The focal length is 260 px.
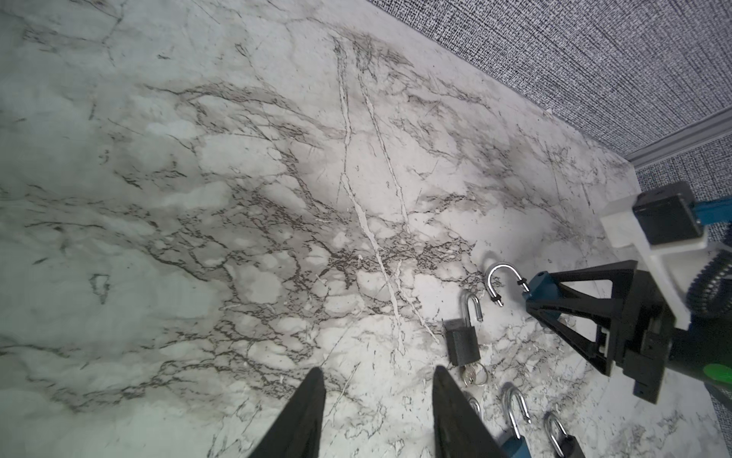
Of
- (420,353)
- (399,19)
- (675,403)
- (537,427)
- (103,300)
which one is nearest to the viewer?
(103,300)

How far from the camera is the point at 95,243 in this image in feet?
0.48

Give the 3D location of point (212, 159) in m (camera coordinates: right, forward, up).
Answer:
(-0.122, 0.188, 0.052)

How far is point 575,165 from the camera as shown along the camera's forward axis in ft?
1.56

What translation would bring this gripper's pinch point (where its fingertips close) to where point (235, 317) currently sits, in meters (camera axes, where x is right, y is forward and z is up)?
(-0.093, 0.075, 0.000)

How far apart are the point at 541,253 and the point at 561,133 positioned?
0.896 ft

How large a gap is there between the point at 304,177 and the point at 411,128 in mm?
146

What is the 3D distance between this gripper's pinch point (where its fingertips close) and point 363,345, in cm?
11.5

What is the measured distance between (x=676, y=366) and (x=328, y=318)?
10.64 inches

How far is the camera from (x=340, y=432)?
18.0 cm

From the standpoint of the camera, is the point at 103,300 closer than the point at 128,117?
Yes

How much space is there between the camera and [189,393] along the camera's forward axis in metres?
0.15

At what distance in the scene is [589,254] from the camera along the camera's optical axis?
0.41 meters

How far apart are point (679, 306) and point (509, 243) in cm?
15.5

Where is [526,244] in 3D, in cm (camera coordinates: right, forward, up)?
(19.9, 34.2, -1.2)

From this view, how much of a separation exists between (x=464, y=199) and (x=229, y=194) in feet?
0.81

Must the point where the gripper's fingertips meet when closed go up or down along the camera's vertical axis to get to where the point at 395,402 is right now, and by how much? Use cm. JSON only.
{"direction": "down", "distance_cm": 7.4}

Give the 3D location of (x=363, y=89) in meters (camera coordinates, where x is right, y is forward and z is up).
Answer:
(-0.014, 0.278, 0.148)

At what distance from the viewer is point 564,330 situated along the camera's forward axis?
9.90 inches

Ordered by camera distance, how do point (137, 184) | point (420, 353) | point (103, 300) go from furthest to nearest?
point (420, 353), point (137, 184), point (103, 300)

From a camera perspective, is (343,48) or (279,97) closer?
(279,97)

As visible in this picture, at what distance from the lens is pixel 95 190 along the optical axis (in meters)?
0.15

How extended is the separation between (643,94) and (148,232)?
0.80 metres

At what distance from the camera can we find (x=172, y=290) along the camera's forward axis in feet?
0.52

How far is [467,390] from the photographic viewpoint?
0.782 ft

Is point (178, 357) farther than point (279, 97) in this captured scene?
No

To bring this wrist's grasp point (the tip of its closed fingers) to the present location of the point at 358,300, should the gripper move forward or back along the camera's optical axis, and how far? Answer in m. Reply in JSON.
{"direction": "forward", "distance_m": 0.118}
